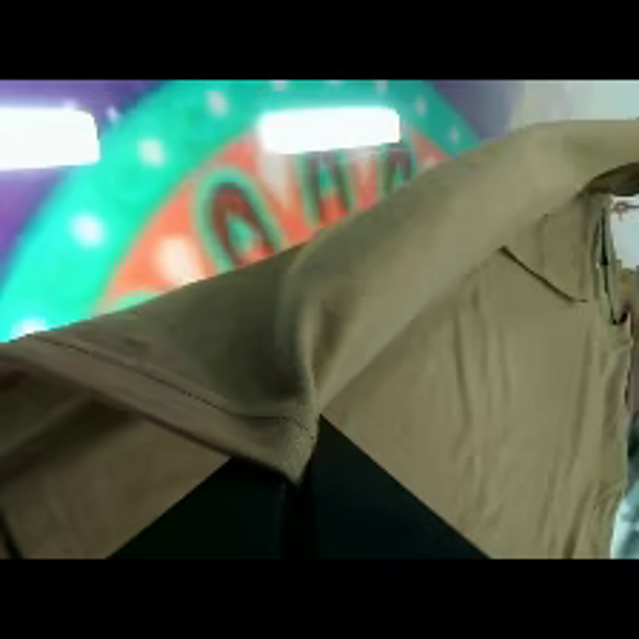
**Depth reading at the spot at (246,221) (inches)?**
Roughly 11 inches

**In this image, is the spot at (303,138) over 24 inches away from the camera?**
No

**Please tell me the depth of the spot at (300,215) as seen from the camera. In inches, please.**
Roughly 12 inches

**So how far away from us is the spot at (298,166) in this picture (inches)?**
Roughly 12 inches

**Could you estimate how far the spot at (252,241) is from the camera (inches)?**
Roughly 11 inches

**what is distance of the spot at (355,135) to the camera
In inches, please.**
Roughly 13 inches

